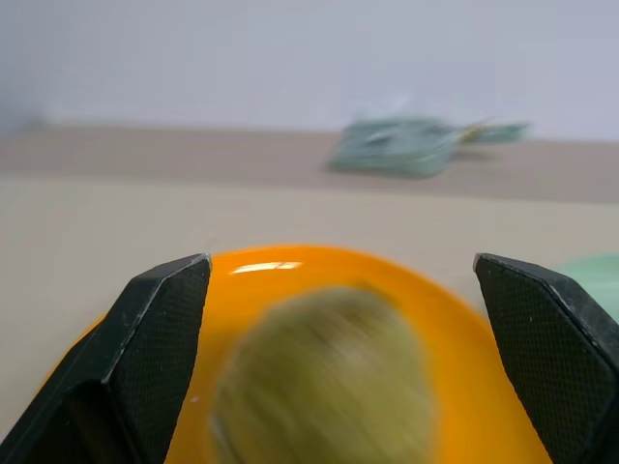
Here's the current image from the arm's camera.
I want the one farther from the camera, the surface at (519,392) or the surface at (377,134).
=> the surface at (377,134)
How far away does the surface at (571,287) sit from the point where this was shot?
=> ~0.072 meters
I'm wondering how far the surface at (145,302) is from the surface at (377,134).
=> ~0.417 meters
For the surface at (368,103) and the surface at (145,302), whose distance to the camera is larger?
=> the surface at (368,103)
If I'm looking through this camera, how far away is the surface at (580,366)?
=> ~0.062 meters
